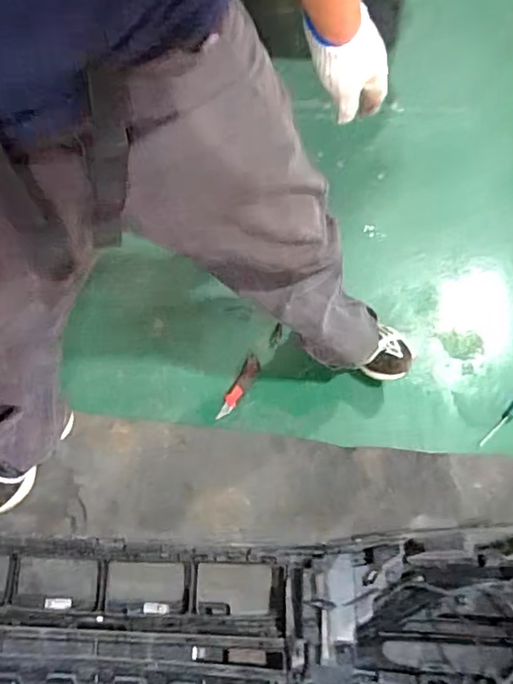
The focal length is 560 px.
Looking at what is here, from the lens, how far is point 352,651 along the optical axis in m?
0.92

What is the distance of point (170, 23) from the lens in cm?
49.9

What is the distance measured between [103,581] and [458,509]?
28.49 inches

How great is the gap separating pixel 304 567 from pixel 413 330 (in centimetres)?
62.2

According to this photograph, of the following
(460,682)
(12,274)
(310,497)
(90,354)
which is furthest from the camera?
(90,354)

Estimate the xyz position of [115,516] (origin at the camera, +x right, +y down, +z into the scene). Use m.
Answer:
(-0.293, 0.365, 1.116)

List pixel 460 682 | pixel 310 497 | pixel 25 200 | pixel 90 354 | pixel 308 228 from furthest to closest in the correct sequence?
pixel 90 354
pixel 310 497
pixel 460 682
pixel 308 228
pixel 25 200

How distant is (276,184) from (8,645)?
0.93 meters

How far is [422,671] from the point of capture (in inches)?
35.05

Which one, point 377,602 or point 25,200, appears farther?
point 377,602

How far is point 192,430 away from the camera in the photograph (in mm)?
1203

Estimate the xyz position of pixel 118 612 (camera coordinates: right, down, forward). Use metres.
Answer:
(-0.266, 0.521, 1.019)

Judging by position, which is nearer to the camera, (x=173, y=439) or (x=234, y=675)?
(x=234, y=675)

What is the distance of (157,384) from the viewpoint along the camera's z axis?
1.27 m

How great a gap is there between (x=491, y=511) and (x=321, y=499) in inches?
13.71

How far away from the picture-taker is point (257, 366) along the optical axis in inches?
50.00

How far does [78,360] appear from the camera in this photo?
4.199 feet

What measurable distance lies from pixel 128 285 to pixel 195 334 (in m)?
0.21

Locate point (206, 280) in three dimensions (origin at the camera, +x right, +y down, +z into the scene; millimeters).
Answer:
(-129, -144, 1405)

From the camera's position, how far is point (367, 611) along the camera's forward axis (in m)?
0.94

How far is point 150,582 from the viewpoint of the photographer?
41.03 inches

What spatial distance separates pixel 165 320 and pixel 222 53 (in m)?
0.84

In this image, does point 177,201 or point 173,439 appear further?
point 173,439
